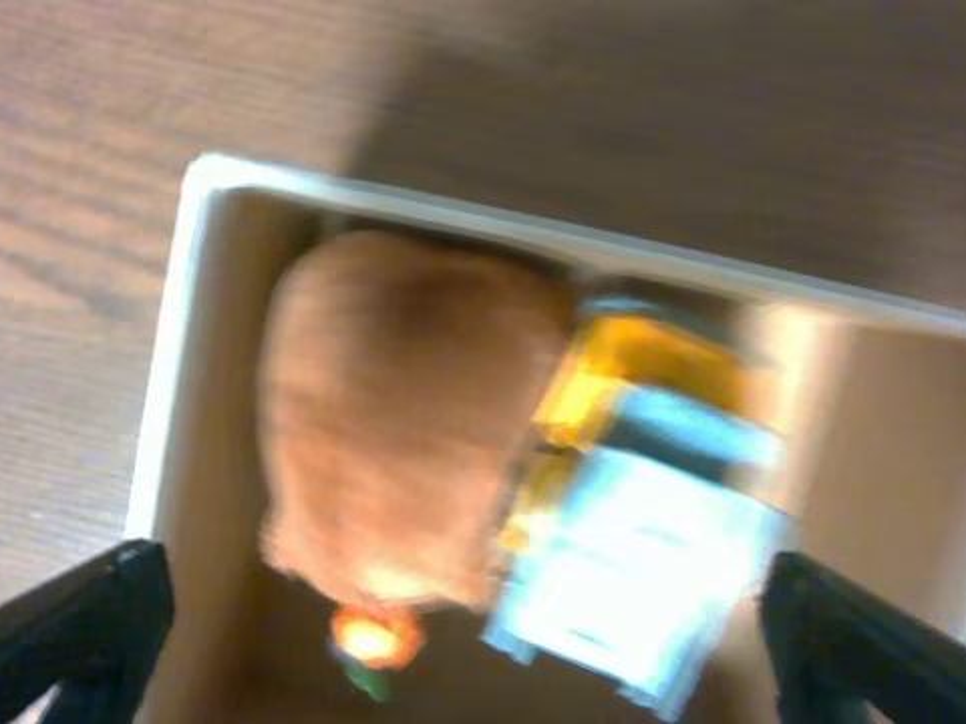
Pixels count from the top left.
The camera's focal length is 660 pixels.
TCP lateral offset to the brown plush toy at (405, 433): Left by 1.3 cm
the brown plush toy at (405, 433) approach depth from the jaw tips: 6.5 cm
